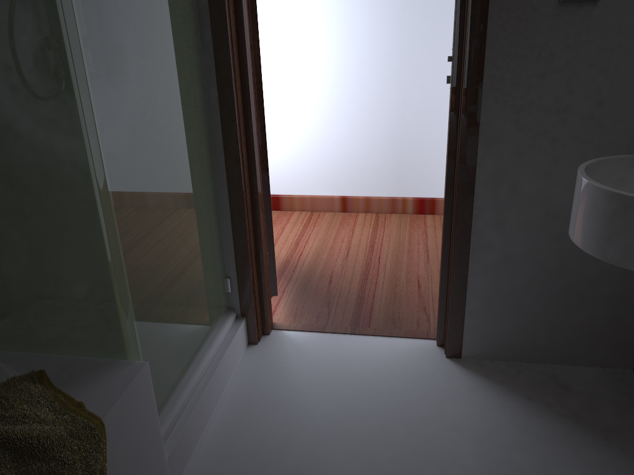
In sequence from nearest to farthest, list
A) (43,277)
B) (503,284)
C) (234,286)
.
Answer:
(43,277) → (503,284) → (234,286)

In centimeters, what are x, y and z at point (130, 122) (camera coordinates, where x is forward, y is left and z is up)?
(138, 47, 29)

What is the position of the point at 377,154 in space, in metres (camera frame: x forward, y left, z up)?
(3.46, -0.38, 0.52)

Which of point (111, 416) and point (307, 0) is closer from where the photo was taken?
point (111, 416)

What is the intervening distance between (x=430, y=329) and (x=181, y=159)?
4.07 feet

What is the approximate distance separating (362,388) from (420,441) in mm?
310

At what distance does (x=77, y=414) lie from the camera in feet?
3.88

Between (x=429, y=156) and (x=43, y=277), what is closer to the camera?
(x=43, y=277)

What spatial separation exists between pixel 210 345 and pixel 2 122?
3.37 ft

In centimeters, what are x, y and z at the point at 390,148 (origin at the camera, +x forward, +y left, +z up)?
(343, -46, 56)

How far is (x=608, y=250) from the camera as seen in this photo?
4.06ft

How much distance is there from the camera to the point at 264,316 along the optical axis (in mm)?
2271

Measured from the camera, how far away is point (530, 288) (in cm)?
194

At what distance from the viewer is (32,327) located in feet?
4.67

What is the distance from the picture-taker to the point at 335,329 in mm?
2314

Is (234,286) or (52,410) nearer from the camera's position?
(52,410)

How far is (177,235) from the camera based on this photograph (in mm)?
1675

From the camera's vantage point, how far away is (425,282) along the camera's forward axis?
2.68m

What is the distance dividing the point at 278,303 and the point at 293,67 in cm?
156

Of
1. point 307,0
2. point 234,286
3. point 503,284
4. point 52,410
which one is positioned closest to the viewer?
point 52,410

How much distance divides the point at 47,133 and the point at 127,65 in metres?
0.28

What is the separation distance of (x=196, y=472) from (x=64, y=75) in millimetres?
1158

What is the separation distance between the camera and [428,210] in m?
3.52
